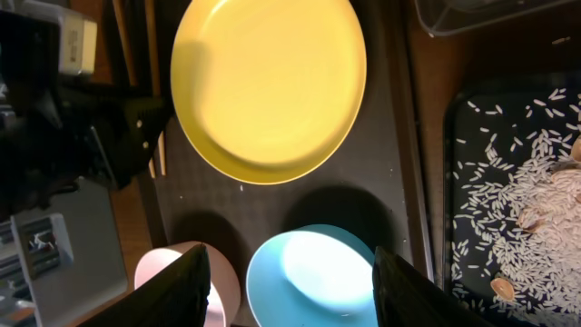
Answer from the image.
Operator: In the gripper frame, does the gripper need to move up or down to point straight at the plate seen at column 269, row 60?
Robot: Up.
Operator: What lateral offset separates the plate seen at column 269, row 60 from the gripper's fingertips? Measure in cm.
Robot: Left: 1.8 centimetres.
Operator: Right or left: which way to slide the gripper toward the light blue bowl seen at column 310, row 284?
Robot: Right.
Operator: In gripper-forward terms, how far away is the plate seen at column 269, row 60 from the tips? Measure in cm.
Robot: ~19.9 centimetres.
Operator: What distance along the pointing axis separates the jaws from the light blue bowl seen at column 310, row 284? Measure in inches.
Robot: ~5.2 inches.
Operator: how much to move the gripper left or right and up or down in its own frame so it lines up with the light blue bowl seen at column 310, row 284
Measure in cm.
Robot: Right: 2.0 centimetres; down: 14.8 centimetres.
